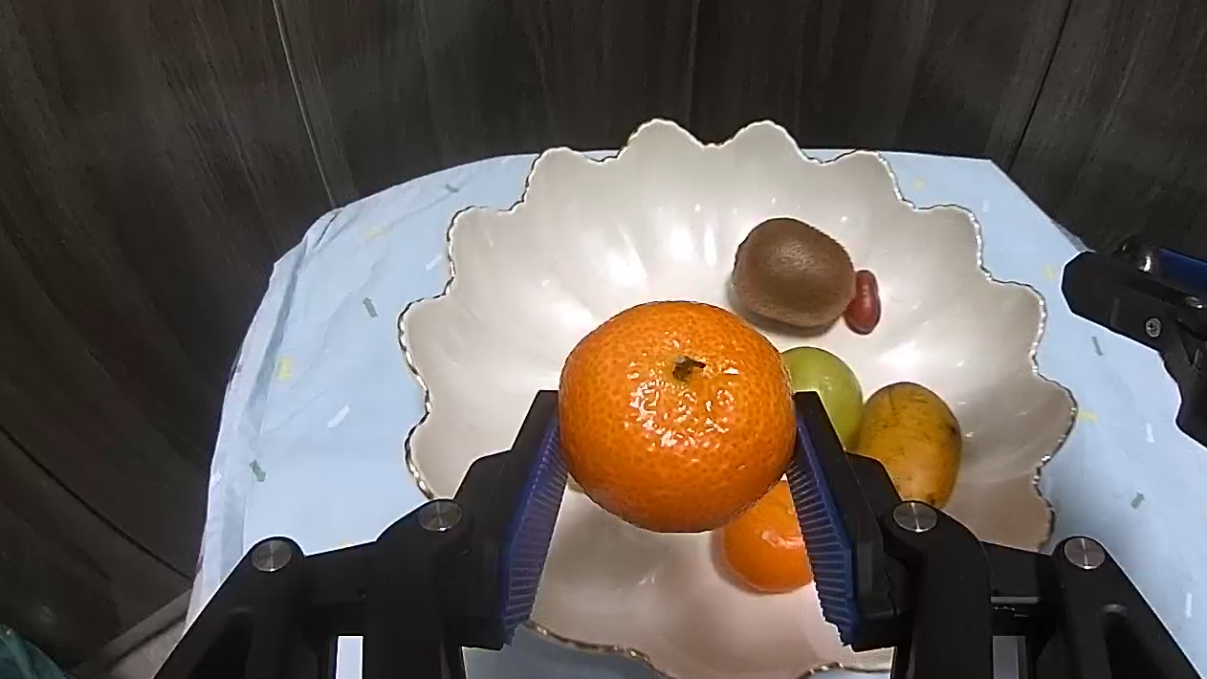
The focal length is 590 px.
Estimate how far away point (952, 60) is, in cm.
45.8
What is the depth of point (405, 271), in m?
0.321
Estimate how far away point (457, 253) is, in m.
0.251
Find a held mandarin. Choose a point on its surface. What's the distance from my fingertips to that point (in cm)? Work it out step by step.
Where the fingertips would meet: at (673, 409), depth ≈ 13.1 cm
Held mandarin: at (676, 415), depth ≈ 9.4 cm
Ahead = object depth − fingertip depth = 9.4 − 13.1 = -3.7 cm
Right of the fingertips ≈ 0.1 cm
Down from the fingertips ≈ -0.9 cm
Total distance = √(ahead² + right² + down²) = √((-3.7)² + 0.1² + (-0.9)²) = 3.8 cm
